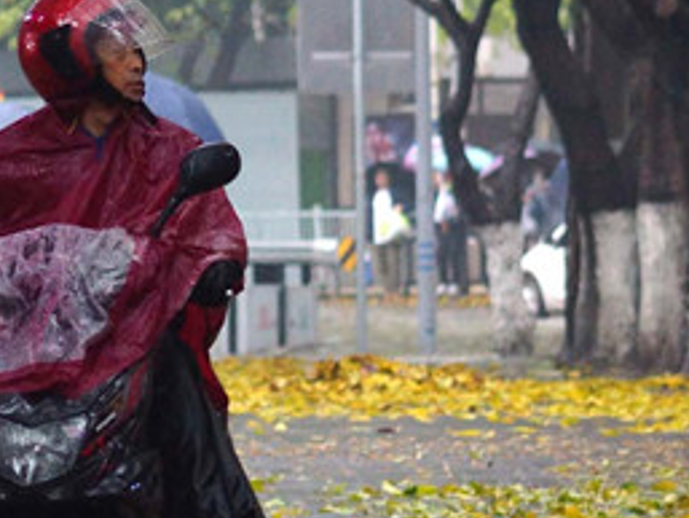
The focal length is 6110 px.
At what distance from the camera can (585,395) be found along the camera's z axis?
148 ft

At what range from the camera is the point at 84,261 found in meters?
13.3

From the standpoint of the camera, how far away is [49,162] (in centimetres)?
1383

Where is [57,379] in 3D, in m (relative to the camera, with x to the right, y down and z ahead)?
(-0.60, 0.25, 12.87)

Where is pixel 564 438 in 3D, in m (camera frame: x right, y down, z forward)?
(1.33, 1.09, 36.98)

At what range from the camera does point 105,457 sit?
12.9 m

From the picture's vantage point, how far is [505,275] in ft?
211

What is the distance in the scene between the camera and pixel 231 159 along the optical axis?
1345 centimetres

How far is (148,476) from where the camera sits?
42.9 ft

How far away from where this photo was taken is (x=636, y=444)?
35.5m

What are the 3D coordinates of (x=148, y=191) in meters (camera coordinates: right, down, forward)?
(-0.44, -0.15, 13.79)

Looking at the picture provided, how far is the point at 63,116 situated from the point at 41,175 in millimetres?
225

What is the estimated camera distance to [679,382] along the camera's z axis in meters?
46.5

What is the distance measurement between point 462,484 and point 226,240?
55.0ft
